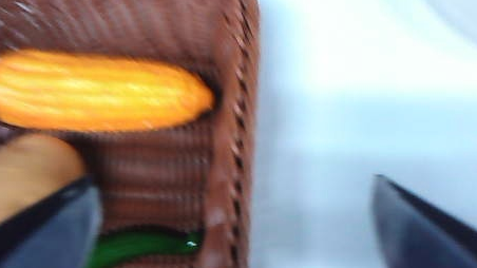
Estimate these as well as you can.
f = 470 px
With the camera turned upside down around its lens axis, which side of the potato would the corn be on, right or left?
left
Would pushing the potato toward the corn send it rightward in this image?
yes
